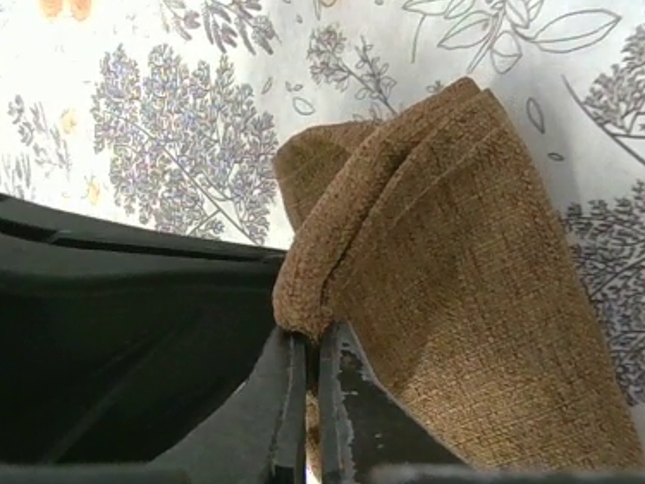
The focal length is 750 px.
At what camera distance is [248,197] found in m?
0.268

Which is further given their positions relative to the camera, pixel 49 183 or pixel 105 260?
pixel 49 183

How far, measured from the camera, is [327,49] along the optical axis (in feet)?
0.753

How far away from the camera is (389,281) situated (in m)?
0.155

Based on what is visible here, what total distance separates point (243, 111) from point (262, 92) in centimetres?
1.3

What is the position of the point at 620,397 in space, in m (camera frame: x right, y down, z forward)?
(0.063, 0.033, 0.158)

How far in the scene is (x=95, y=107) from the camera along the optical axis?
363mm

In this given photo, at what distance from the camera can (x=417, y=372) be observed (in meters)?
0.167

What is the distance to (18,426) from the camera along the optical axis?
14.5 cm

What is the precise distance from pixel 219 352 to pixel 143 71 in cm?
18.9

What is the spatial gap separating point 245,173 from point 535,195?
13.2 cm

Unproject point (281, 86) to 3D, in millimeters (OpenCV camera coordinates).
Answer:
(-14, -52, 249)

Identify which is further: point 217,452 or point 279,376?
point 279,376

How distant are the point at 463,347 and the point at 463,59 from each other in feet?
0.246

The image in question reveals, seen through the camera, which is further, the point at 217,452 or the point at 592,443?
the point at 592,443

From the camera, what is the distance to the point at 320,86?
23.4 cm

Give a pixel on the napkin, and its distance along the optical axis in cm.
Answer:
(460, 257), 16.1 cm

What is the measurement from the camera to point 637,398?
0.529 ft
